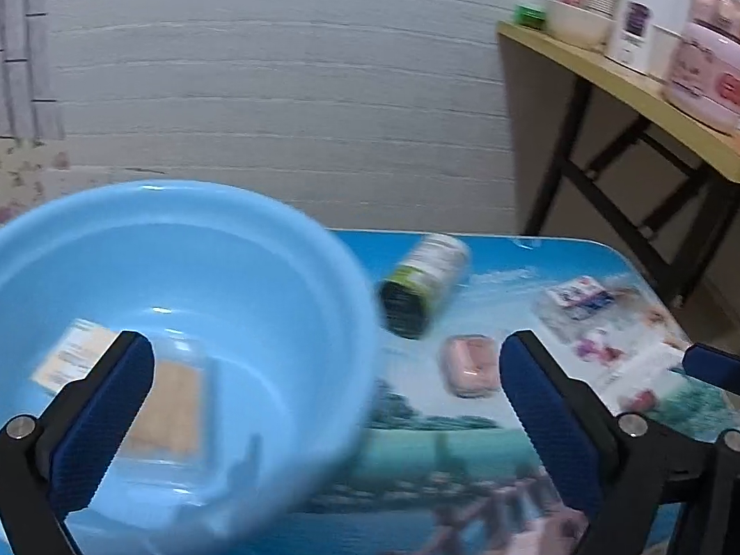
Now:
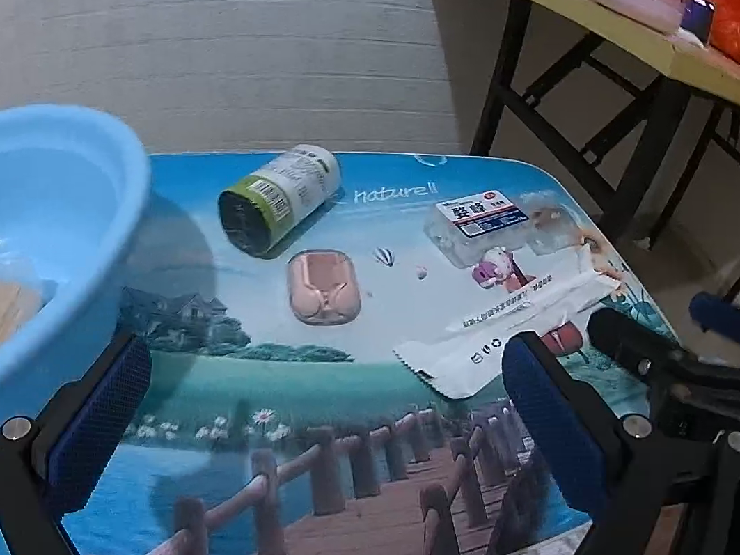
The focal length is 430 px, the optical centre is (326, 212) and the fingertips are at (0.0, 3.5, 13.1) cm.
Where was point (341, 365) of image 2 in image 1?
[492, 431]
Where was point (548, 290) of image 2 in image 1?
[633, 362]
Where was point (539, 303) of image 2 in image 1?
[627, 373]
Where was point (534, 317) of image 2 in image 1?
[626, 385]
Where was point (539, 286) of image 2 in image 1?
[627, 359]
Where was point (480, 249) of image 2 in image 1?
[581, 328]
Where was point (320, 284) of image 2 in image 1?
[478, 365]
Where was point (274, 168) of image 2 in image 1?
[422, 258]
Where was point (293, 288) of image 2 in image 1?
[451, 368]
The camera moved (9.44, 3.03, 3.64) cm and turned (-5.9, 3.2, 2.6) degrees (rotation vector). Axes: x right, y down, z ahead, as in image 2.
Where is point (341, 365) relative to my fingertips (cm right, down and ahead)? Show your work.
In image 1: (492, 431)
Lens distortion: too large to triangulate
Depth: about 23.0 cm
Right of the camera: about 0.8 cm
Down from the camera: about 8.6 cm
From the fingertips = (right, down, depth) - fingertips = (0.8, 8.6, 23.0) - (0.0, 3.5, 13.1) = (0.8, 5.1, 9.9) cm
Between the fingers? no
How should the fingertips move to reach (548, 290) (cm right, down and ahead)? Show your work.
In image 1: (633, 362)
Lens distortion: too large to triangulate
Depth: about 27.0 cm
Right of the camera: about 15.6 cm
Down from the camera: about 5.5 cm
From the fingertips = (right, down, depth) - fingertips = (15.6, 5.5, 27.0) - (0.0, 3.5, 13.1) = (15.6, 2.0, 13.9) cm
Between the fingers? no
